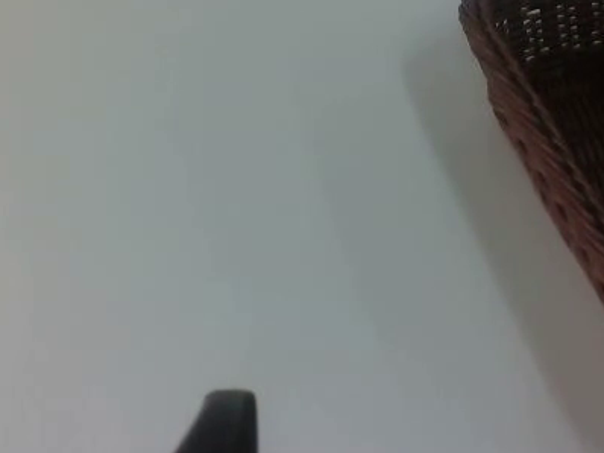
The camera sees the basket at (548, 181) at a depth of 45.3 cm.
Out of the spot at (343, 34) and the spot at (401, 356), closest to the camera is the spot at (401, 356).
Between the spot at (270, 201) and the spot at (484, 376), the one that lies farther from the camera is the spot at (270, 201).
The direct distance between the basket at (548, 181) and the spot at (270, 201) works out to 14.8 cm.
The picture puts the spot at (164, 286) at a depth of 47.5 cm.
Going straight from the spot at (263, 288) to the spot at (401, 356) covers 7.8 cm.
